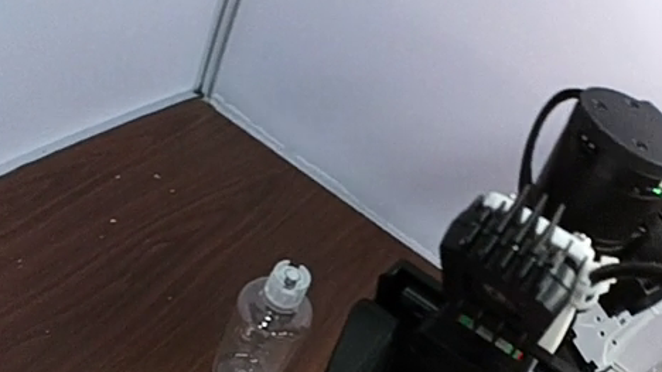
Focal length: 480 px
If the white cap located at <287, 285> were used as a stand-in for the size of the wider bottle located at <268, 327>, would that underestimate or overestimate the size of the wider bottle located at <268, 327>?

underestimate

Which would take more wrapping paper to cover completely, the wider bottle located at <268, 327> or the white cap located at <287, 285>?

the wider bottle

